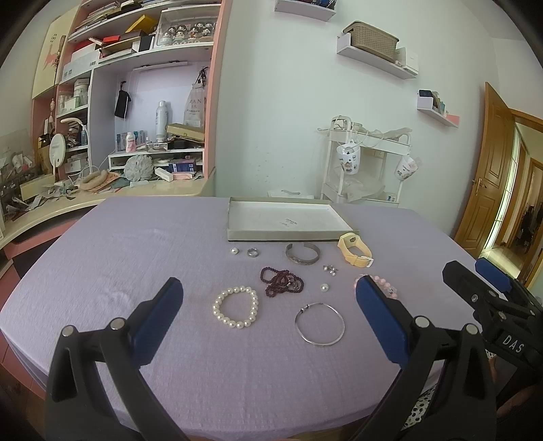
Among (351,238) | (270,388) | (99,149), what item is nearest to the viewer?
(270,388)

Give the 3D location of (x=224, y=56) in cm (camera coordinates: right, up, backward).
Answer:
(-23.3, 82.9, -78.2)

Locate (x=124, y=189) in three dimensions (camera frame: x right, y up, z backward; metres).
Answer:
(-0.568, 0.124, -0.662)

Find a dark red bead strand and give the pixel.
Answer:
[282, 281]

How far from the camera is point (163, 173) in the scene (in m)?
0.764

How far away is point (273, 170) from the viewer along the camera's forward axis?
3.617 ft

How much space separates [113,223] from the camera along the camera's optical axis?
419 mm

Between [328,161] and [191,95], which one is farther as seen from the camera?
[328,161]

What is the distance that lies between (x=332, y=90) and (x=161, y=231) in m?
1.060

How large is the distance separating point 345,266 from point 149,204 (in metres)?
0.540

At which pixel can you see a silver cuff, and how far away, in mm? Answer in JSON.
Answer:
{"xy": [302, 253], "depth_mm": 404}

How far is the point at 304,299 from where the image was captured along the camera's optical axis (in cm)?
29.4

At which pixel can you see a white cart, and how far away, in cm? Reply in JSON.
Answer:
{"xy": [367, 163], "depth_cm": 112.9}

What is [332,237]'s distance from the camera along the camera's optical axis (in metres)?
0.447

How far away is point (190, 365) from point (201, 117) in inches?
38.13

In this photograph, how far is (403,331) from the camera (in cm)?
6.0

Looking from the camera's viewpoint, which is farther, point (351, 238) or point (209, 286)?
point (351, 238)

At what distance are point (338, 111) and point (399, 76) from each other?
542 mm

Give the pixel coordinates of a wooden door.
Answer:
[489, 170]

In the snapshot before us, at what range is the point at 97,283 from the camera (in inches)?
9.74

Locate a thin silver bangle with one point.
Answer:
(319,324)

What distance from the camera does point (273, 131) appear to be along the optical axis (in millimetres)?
1005

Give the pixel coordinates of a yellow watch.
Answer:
[354, 253]
